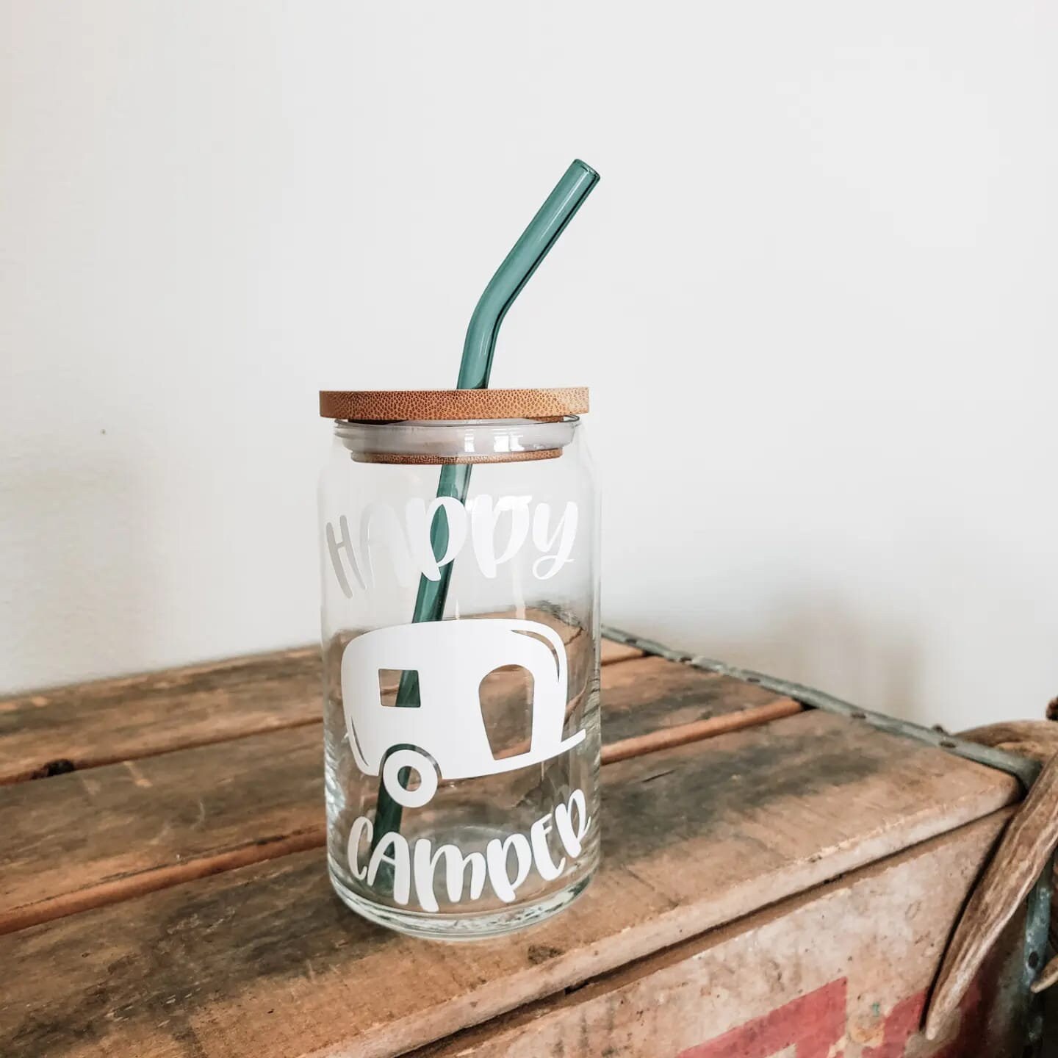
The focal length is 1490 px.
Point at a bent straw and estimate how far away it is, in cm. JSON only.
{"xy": [477, 381], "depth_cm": 39.4}
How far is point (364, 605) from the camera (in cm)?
40.7
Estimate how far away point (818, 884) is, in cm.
43.7
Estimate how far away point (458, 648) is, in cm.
38.1
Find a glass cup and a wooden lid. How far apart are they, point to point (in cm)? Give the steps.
Glass cup: at (459, 661), depth ≈ 38.1 cm
Wooden lid: at (453, 403), depth ≈ 36.6 cm
Offset across the image ≈ 6.5 cm
Depth offset = 38.1 − 36.6 = 1.5 cm
Straight-line distance = √(offset across the image² + depth offset²) = √(6.5² + 1.5²) = 6.7 cm
